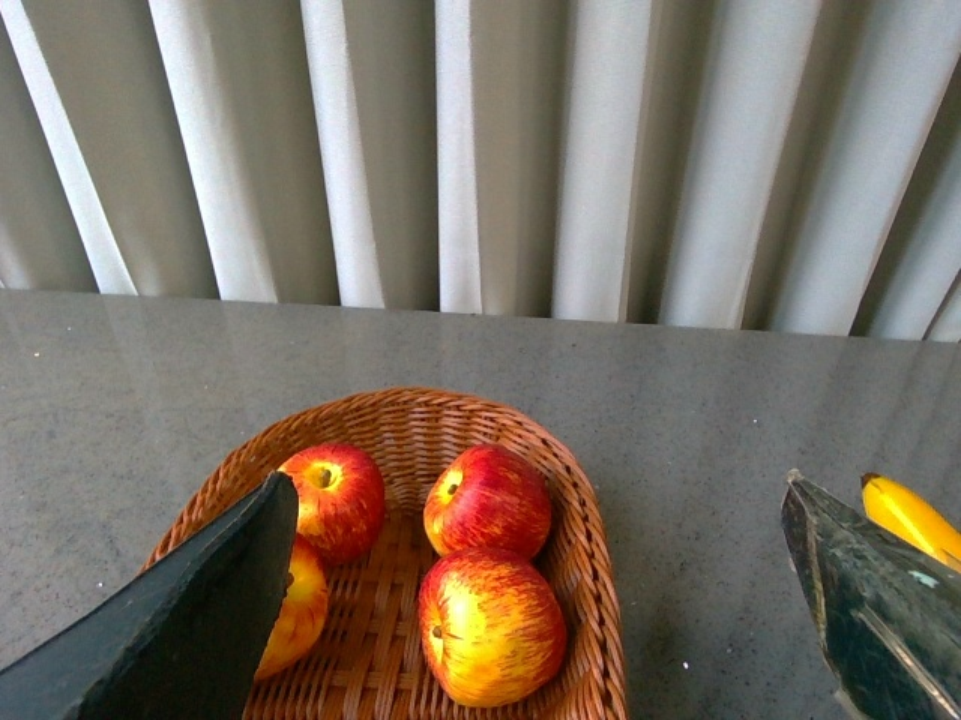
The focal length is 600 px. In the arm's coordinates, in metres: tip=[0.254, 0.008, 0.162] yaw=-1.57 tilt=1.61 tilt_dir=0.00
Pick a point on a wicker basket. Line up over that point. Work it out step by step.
Wicker basket: pixel (365, 671)
Where the gripper would land: below the image
Error right in the image ≈ -0.060 m
Error up in the image ≈ 0.122 m
Image right, in the arm's axes = (cos(yaw), sin(yaw)) = (cos(-1.57), sin(-1.57)) = (0.001, -1.000)
Image up, in the arm's axes = (-sin(yaw), cos(yaw)) = (1.000, 0.001)
Move = error right × image right + error up × image up = -0.060 × (0.001, -1.000) + 0.122 × (1.000, 0.001) = (0.122, 0.060) m
Goal = tip + move = (0.254, 0.008) + (0.122, 0.060) = (0.376, 0.068) m
Length of the move = √(0.122² + 0.060²) = 0.136 m
Already lined up (within 0.02 m)? 0.136 ≥ 0.02, so no
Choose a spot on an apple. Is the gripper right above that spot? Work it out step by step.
Apple: pixel (488, 611)
Where the gripper would land: below the image
Error right in the image ≈ 0.001 m
Error up in the image ≈ 0.104 m
Image right, in the arm's axes = (cos(yaw), sin(yaw)) = (cos(-1.57), sin(-1.57)) = (0.001, -1.000)
Image up, in the arm's axes = (-sin(yaw), cos(yaw)) = (1.000, 0.001)
Move = error right × image right + error up × image up = 0.001 × (0.001, -1.000) + 0.104 × (1.000, 0.001) = (0.104, -0.001) m
Goal = tip + move = (0.254, 0.008) + (0.104, -0.001) = (0.358, 0.007) m
Length of the move = √(0.104² + (-0.001)²) = 0.104 m
Lined up (within 0.02 m)? 0.104 ≥ 0.02, so no
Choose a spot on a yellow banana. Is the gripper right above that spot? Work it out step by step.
Yellow banana: pixel (892, 503)
Where the gripper would land: below the image
Error right in the image ≈ 0.273 m
Error up in the image ≈ 0.224 m
Image right, in the arm's axes = (cos(yaw), sin(yaw)) = (cos(-1.57), sin(-1.57)) = (0.001, -1.000)
Image up, in the arm's axes = (-sin(yaw), cos(yaw)) = (1.000, 0.001)
Move = error right × image right + error up × image up = 0.273 × (0.001, -1.000) + 0.224 × (1.000, 0.001) = (0.224, -0.273) m
Goal = tip + move = (0.254, 0.008) + (0.224, -0.273) = (0.478, -0.265) m
Length of the move = √(0.224² + (-0.273)²) = 0.353 m
Lined up (within 0.02 m)? 0.353 ≥ 0.02, so no
